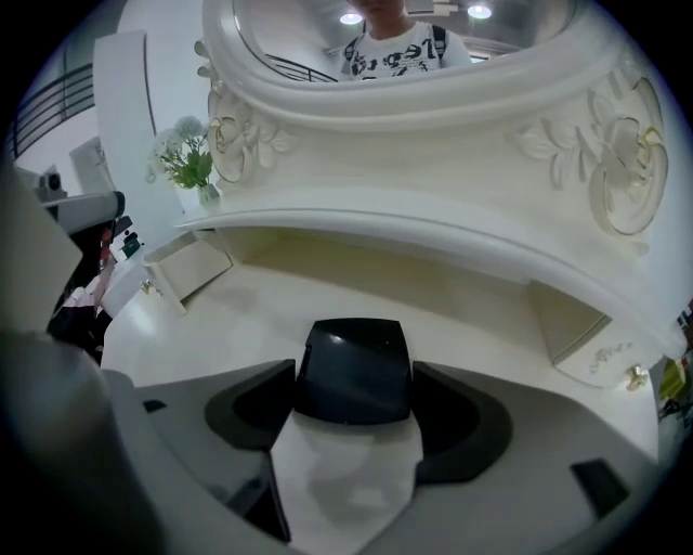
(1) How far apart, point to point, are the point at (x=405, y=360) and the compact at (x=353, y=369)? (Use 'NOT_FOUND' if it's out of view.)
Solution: about 3.2cm
